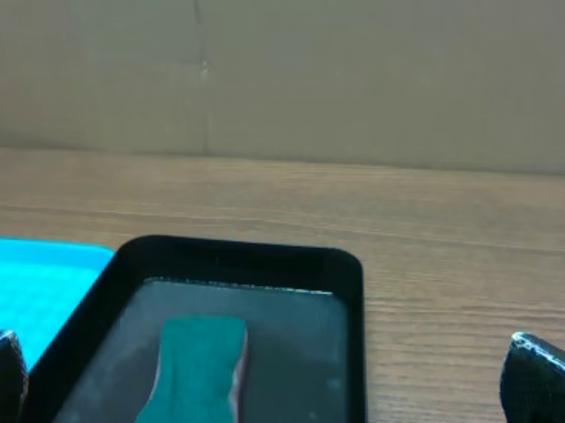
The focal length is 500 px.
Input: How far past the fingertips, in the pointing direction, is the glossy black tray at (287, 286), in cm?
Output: The forward distance from the fingertips along the approach axis to the glossy black tray at (287, 286) is 25.3 cm.
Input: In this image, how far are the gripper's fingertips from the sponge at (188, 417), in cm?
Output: The distance from the fingertips to the sponge at (188, 417) is 19.8 cm.
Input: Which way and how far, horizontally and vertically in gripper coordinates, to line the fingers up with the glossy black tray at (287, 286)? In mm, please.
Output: In the end effector's frame, pointing the fingers straight at the glossy black tray at (287, 286) calls for a shift of 19 mm to the right and 174 mm down.
